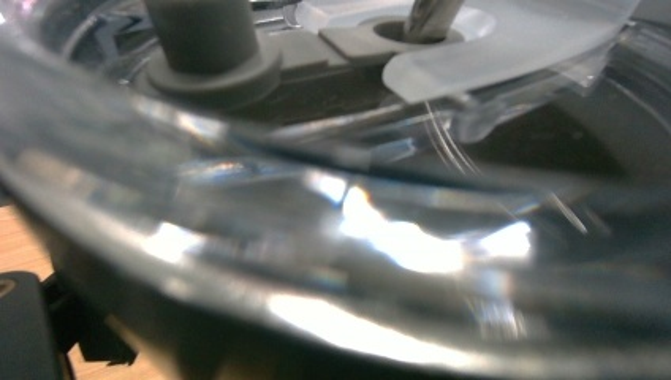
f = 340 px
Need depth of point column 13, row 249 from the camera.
About 0.324 m.

